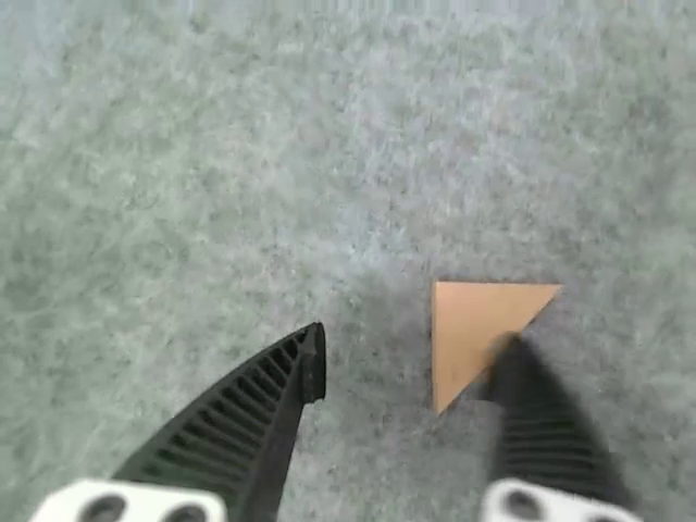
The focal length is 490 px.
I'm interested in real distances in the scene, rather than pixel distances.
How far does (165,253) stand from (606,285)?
0.126 meters

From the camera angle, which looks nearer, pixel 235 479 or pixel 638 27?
pixel 235 479

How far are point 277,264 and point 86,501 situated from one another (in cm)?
7.9

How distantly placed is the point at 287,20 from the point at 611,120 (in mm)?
103

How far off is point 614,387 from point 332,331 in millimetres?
79

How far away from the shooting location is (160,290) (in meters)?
0.139

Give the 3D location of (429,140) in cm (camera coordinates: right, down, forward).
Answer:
(2.1, -3.6, 14.6)

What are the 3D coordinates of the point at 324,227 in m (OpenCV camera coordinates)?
(-0.010, -0.010, 0.142)

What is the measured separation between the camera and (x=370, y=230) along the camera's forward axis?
0.466 ft

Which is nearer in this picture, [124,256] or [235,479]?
[235,479]

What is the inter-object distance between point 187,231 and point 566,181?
0.111 m

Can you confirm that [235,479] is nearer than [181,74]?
Yes

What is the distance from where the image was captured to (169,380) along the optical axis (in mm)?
135

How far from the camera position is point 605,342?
0.137 m

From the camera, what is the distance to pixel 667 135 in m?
0.146

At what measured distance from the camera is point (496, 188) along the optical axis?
144 millimetres

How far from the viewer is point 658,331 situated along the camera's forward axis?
138 mm

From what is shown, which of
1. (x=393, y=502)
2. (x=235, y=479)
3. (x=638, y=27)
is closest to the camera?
(x=235, y=479)

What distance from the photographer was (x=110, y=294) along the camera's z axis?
13.9cm

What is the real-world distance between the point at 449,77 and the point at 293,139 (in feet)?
0.167

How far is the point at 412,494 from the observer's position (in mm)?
131

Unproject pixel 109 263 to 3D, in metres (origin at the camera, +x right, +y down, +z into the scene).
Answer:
(-0.071, 0.001, 0.140)

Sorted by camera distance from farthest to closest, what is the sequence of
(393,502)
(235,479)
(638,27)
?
(638,27), (393,502), (235,479)
